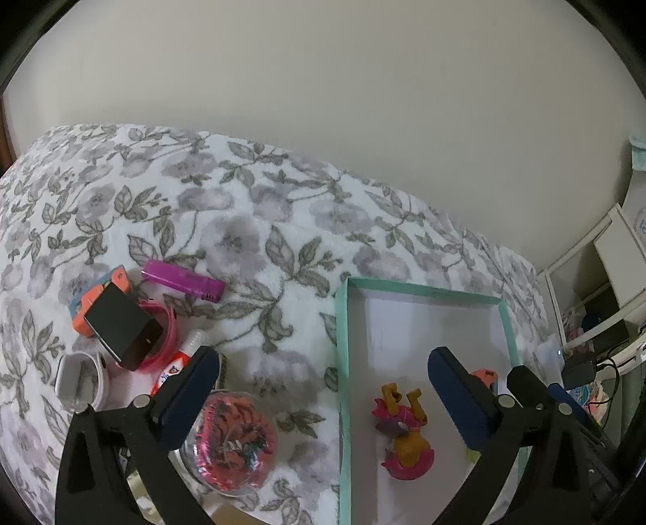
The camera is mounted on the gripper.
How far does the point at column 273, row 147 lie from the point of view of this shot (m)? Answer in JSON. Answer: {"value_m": 0.322}
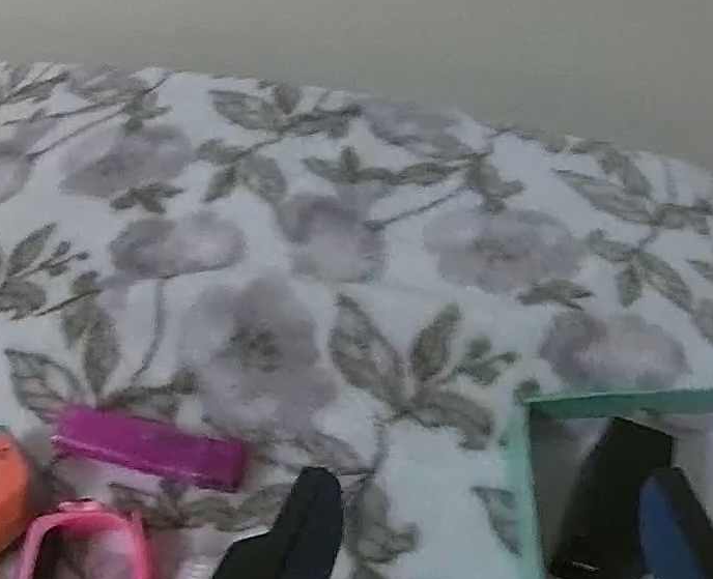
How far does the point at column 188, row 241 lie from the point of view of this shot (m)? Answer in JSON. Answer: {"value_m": 0.301}
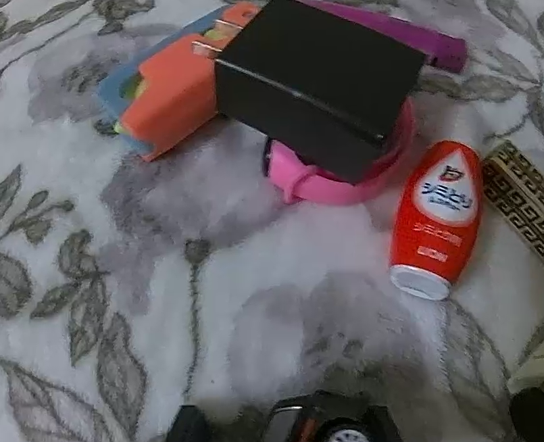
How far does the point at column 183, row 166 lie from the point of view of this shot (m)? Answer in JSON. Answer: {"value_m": 0.143}
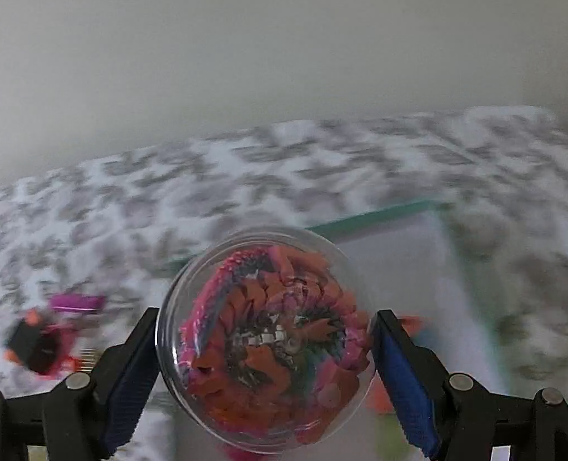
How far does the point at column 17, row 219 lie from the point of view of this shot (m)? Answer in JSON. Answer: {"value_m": 0.438}
